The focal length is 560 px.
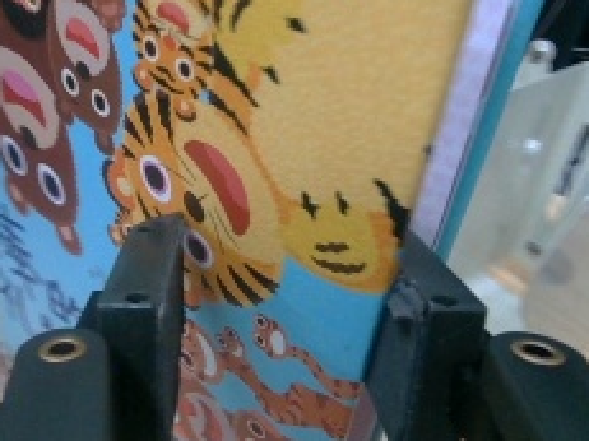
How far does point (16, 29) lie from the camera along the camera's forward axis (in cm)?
11.6

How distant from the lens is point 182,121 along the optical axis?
0.386 feet

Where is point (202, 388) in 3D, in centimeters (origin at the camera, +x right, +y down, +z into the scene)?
(-2.5, 4.6, 14.7)

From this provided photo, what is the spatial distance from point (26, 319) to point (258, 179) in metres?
0.159

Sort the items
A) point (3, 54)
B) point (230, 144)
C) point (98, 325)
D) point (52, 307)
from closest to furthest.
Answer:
point (98, 325)
point (230, 144)
point (3, 54)
point (52, 307)

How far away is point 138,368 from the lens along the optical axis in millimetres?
69

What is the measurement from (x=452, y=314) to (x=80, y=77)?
8.0cm

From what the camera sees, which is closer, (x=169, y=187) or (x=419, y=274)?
(x=419, y=274)

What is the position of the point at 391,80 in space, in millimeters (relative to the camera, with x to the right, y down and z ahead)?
(14, -22, 89)

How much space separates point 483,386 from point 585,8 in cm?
158.4

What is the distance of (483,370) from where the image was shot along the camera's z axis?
3.04 inches

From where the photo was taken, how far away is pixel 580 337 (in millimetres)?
330

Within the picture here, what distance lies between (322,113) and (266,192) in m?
0.025

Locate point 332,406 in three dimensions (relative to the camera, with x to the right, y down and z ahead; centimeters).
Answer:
(0.7, 3.5, 10.4)

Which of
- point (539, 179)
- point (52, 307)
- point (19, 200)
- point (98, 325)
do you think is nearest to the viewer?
point (98, 325)

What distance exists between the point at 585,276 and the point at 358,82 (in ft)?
0.677

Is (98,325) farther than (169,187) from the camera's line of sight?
No

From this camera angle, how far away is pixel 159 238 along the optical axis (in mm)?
94

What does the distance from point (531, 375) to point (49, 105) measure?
11.2 centimetres

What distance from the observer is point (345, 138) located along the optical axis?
0.092 meters

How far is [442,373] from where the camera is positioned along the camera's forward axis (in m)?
0.081

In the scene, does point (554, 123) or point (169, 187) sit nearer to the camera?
point (169, 187)

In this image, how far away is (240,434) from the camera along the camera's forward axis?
14.5 cm
